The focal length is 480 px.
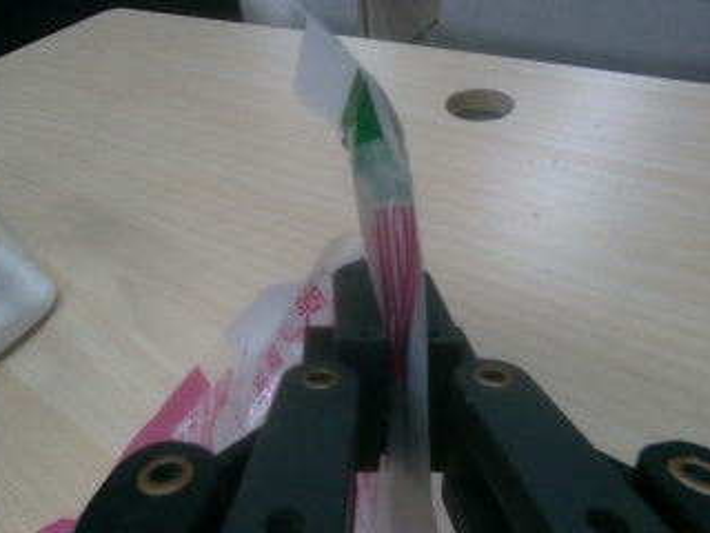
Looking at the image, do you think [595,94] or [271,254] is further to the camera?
[595,94]

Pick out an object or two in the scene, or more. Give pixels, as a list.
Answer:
- film (384,200)

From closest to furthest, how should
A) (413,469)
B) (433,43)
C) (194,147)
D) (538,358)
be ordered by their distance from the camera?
1. (413,469)
2. (538,358)
3. (194,147)
4. (433,43)

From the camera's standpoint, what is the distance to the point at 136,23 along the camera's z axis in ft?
1.823

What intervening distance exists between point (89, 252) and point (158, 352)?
0.100m

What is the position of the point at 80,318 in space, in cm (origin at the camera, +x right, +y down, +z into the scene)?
(-14.7, 2.8, 25.0)

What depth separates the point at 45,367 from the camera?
0.231 metres

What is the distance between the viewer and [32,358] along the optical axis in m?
0.235

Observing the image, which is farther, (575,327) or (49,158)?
(49,158)

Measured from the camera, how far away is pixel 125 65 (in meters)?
0.477

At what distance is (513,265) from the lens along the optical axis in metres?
0.254

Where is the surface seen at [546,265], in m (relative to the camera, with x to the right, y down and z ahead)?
(0.098, -0.001, 0.252)

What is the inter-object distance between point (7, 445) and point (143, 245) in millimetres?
126

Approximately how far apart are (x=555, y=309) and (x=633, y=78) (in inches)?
9.51

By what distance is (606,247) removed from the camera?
0.843 ft

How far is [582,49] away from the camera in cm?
161.4

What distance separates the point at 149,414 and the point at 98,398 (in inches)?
1.14

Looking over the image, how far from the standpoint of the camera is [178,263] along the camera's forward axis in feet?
0.897
